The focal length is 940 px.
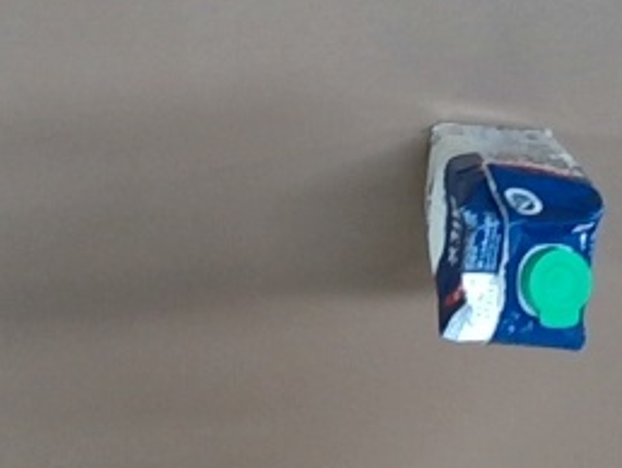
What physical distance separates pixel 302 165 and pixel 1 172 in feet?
0.652

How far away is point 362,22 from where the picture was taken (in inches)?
22.90

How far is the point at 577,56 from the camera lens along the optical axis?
0.579 m

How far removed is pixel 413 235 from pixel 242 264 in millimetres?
116

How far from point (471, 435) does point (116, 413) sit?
0.825 ft

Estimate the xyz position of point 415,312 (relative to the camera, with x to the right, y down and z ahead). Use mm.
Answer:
(72, 53, 633)

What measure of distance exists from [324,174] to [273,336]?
0.119 m

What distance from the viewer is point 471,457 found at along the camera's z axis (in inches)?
26.05

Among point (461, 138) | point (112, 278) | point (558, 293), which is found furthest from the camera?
point (112, 278)

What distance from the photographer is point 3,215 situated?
630 mm

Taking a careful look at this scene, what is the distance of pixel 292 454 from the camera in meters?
0.669

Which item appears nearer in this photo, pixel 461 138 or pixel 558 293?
pixel 558 293

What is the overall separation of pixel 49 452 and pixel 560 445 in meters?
0.366

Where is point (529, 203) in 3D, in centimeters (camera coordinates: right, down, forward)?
(10.0, -1.4, 42.5)

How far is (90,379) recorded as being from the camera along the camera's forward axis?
2.166ft

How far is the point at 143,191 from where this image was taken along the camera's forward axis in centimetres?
62.0

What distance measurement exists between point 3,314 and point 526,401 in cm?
36.8

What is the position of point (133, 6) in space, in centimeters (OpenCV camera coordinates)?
(-11.0, -14.2, 58.7)

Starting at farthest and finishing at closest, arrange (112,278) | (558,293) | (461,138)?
(112,278) → (461,138) → (558,293)

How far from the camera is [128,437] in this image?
0.672 meters

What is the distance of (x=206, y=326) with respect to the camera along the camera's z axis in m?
0.645

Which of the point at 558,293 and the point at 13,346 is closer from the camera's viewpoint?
the point at 558,293
